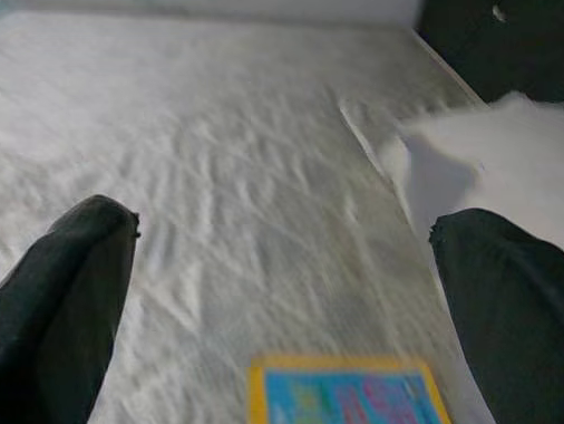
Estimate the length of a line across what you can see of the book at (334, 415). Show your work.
Real size ≈ 18.6 cm
Opposite edges: (250, 415), (447, 415)
Size in pixels = 447 - 250 = 197 px
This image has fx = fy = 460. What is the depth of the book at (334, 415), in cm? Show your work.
Distance = focal length × real size / size in pixels = 460 × 18.6 / 197 = 43.4 cm
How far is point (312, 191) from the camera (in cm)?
69.7
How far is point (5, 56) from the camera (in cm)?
102.9
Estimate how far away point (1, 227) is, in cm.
58.5
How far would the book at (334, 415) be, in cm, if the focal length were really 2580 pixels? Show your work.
Distance = focal length × real size / size in pixels = 2580 × 18.6 / 197 = 243.6 cm
